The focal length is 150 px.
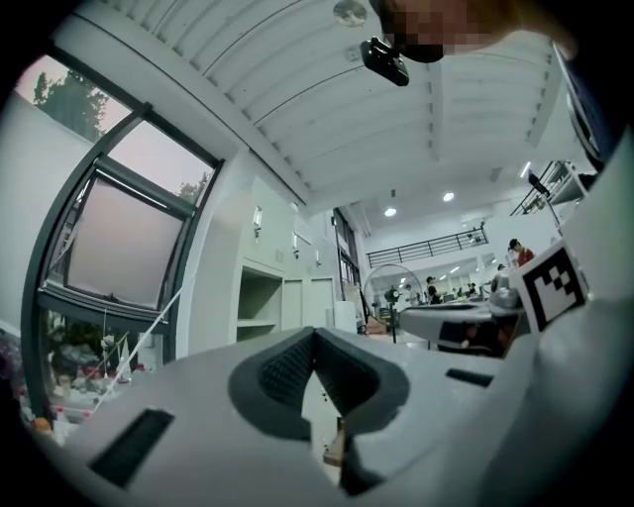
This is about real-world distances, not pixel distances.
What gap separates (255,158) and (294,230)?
1044 millimetres

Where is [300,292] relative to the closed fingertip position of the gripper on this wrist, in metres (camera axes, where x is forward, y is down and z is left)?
(0.589, 0.133, 0.083)

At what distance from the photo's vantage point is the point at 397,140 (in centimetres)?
134.8

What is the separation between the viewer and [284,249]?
0.783m

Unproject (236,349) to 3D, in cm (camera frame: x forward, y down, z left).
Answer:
(6.8, 5.2, 4.3)

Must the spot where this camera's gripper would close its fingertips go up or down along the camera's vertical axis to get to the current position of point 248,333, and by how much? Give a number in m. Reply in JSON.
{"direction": "down", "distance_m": 0.400}

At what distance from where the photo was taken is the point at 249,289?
85.1 cm

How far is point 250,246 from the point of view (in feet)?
1.901

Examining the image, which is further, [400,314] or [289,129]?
[289,129]

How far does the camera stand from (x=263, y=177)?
1392 mm

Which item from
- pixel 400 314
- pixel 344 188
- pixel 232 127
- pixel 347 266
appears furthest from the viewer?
pixel 347 266

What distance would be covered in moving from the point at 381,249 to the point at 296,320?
657.0cm

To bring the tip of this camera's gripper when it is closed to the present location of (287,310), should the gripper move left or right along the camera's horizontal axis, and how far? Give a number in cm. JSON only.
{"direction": "left", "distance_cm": 14.5}

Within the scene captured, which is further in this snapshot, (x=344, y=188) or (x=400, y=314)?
(x=344, y=188)

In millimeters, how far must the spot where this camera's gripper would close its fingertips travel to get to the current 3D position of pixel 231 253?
559

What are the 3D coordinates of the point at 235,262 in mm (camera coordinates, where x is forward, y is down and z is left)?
(510, 34, 297)

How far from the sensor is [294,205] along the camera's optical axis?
1021 mm

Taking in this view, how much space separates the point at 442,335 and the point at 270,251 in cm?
67.3

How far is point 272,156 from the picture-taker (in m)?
1.462

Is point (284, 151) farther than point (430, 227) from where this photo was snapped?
No

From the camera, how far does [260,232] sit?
2.116ft

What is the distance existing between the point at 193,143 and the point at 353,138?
1617 millimetres

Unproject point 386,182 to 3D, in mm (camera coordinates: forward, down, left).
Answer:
(1689, -902, -893)

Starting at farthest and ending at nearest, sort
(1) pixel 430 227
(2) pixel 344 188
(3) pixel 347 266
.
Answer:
(1) pixel 430 227 → (3) pixel 347 266 → (2) pixel 344 188

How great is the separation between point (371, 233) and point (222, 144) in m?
6.776

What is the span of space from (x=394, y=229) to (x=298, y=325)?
6.972 meters

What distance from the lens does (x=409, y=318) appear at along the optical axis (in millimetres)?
142
